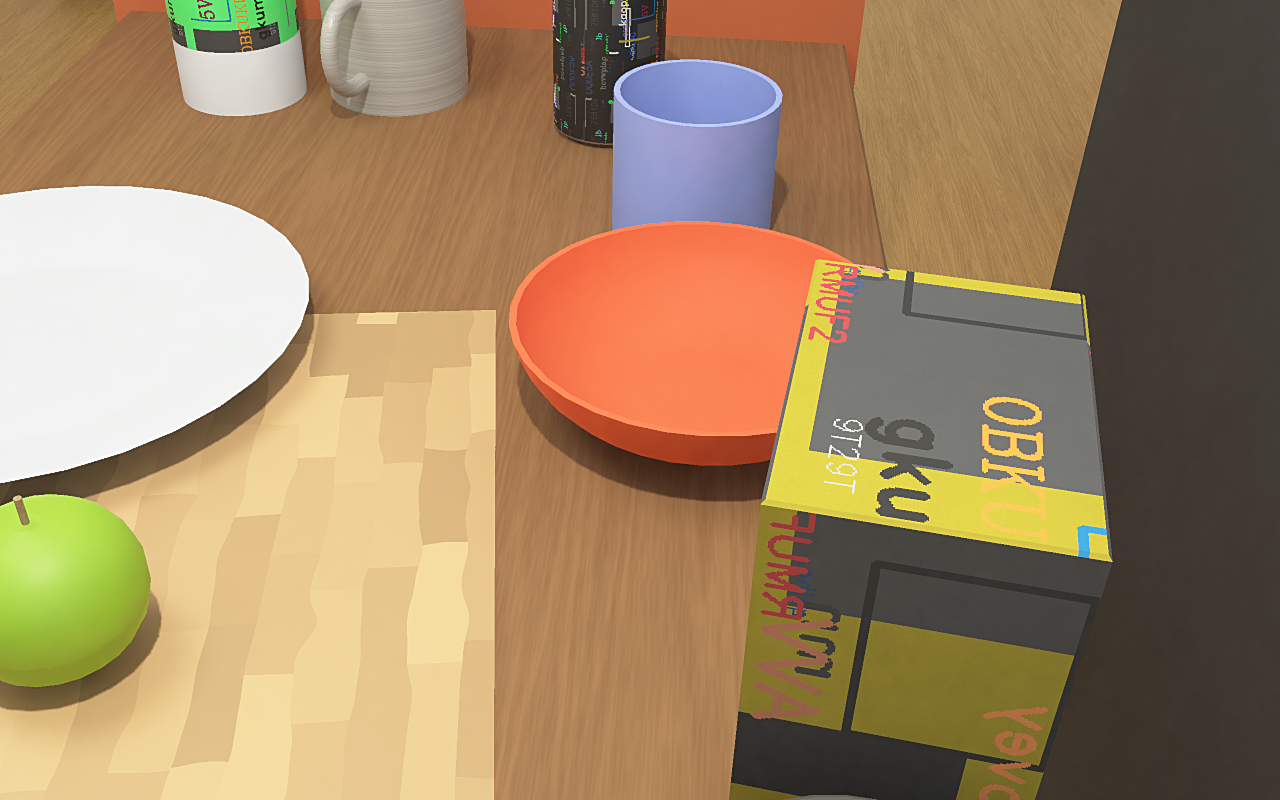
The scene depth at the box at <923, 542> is 236 mm.
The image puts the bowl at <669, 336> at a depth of 603 mm.
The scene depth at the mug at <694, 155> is 625 mm.
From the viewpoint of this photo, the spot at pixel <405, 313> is 622 mm away.
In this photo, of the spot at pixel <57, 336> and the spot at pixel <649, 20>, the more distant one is the spot at pixel <649, 20>.
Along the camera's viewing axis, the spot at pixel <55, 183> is 719 mm out.
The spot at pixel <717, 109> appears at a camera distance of 695 mm.
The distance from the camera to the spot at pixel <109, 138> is 767 mm.
